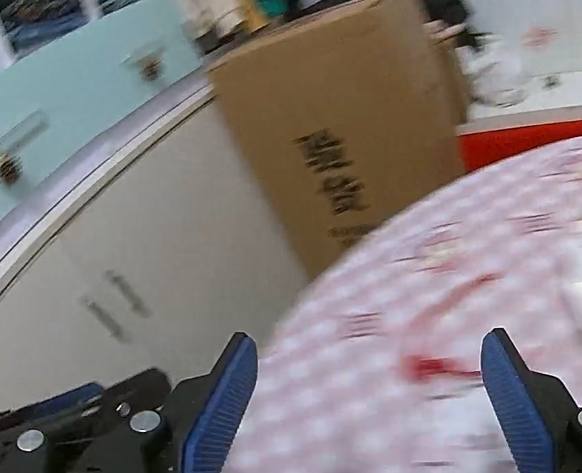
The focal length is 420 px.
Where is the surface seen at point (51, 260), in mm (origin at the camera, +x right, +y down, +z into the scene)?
(-424, 42, 653)

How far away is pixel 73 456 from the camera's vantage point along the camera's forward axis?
73mm

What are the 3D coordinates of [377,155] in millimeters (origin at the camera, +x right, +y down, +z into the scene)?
(182, -173, 874)

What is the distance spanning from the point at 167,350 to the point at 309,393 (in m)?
0.678

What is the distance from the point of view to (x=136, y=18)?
0.874m

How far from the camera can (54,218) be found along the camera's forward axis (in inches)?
26.56

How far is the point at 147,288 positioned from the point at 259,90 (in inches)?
18.83

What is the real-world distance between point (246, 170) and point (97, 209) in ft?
1.433

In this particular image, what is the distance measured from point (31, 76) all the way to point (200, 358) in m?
0.704

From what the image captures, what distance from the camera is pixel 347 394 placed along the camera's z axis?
22.9 centimetres

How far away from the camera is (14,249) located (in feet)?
2.189

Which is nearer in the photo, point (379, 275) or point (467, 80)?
point (379, 275)

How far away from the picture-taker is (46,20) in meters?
0.708

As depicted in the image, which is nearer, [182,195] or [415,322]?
[415,322]

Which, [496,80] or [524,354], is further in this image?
[496,80]

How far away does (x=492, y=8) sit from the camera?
1116 millimetres

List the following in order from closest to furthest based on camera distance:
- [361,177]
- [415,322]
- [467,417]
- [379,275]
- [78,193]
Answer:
[467,417]
[415,322]
[379,275]
[78,193]
[361,177]

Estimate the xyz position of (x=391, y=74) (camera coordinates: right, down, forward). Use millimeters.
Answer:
(181, -308, 738)

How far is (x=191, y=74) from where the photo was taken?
3.433 ft

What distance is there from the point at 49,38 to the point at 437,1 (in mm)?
1037

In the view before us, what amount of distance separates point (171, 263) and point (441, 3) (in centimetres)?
102.0

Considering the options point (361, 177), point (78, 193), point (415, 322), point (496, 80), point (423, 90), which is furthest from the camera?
point (496, 80)

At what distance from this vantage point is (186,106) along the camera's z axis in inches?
36.79
